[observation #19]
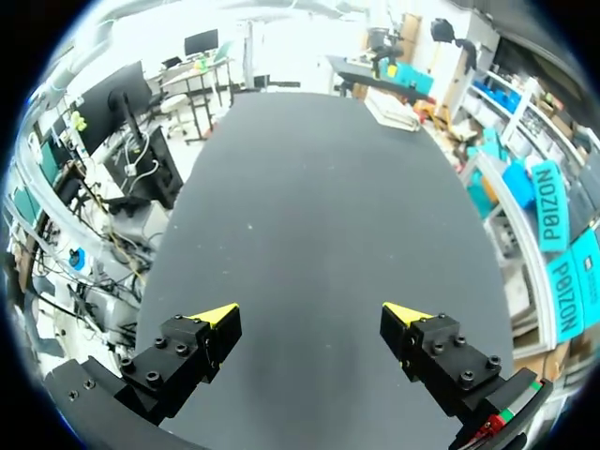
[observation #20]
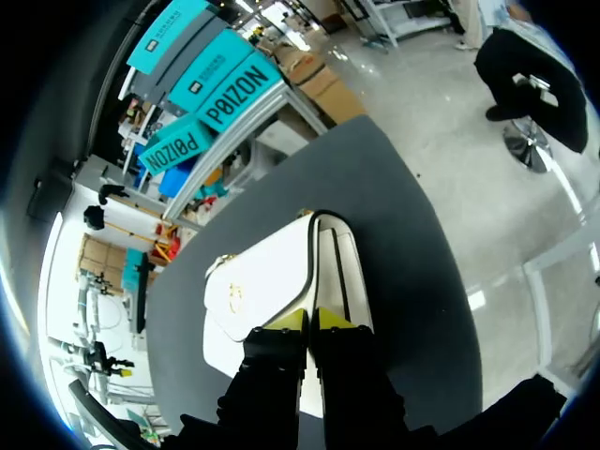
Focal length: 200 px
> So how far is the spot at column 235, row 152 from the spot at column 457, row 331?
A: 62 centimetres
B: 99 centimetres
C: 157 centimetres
C
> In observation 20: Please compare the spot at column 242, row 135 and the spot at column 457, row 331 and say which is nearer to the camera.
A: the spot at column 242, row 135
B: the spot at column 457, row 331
B
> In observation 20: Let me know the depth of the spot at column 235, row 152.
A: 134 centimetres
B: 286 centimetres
A
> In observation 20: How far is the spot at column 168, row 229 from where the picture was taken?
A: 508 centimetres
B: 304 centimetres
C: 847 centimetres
B
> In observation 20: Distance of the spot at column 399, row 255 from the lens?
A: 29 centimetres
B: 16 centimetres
B
